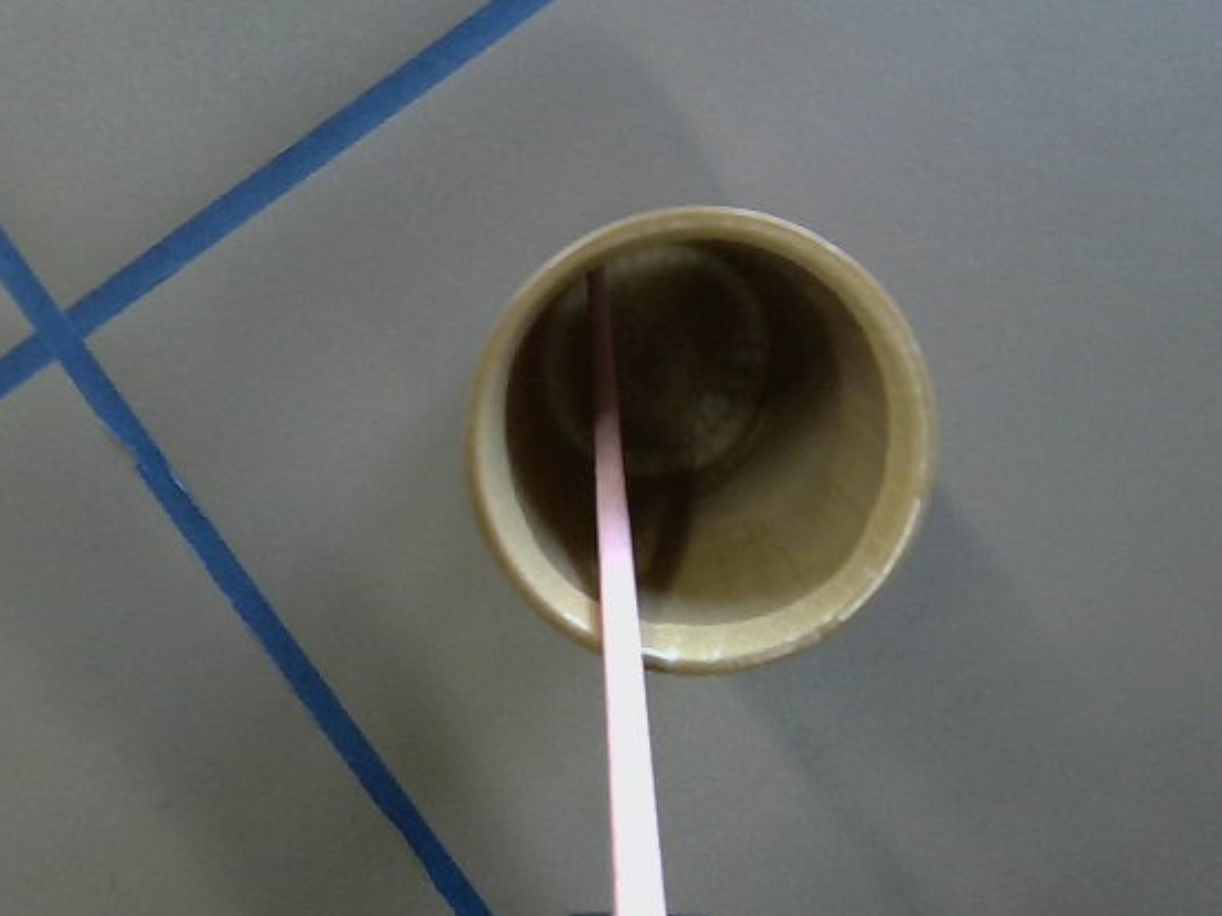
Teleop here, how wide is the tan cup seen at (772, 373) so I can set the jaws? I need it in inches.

Approximately 3.4 in.

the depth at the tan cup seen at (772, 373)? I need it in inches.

Roughly 11.0 in.

